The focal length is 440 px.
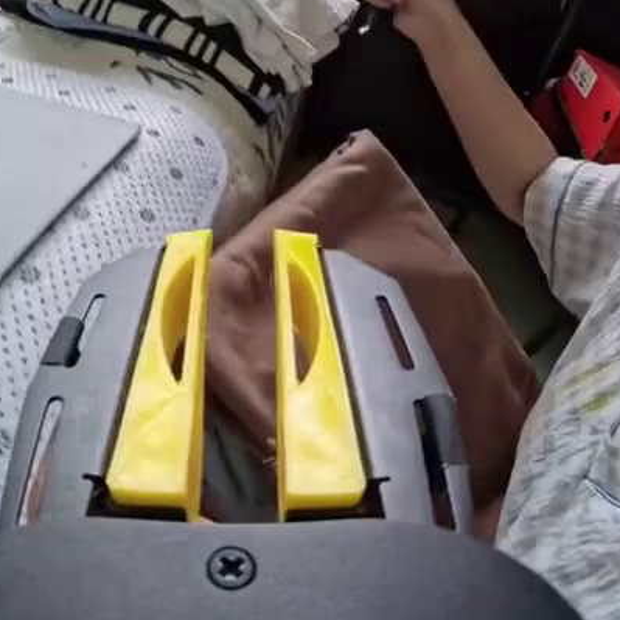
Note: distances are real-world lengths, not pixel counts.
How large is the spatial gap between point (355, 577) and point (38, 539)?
4.2 centimetres

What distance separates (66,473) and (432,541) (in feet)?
0.186

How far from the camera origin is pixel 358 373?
86 millimetres

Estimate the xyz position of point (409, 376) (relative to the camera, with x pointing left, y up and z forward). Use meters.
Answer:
(-0.020, -0.014, 0.088)

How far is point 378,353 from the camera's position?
91 mm

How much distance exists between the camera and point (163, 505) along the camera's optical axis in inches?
2.55

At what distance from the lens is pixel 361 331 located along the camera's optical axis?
94 mm

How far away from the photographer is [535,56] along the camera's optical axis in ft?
2.939

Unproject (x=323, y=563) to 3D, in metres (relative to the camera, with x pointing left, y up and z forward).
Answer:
(-0.003, -0.034, 0.054)

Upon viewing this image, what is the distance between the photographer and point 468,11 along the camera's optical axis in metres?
0.845

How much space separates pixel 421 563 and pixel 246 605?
2.3 centimetres

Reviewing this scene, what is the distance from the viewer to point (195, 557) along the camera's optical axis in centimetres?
5.2

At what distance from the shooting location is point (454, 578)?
0.176ft

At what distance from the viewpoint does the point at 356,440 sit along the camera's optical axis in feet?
0.251

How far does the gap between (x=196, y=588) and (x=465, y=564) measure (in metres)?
0.036

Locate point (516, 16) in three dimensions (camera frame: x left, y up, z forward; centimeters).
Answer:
(-52.8, 66.6, 83.6)

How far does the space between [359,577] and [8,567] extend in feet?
0.151
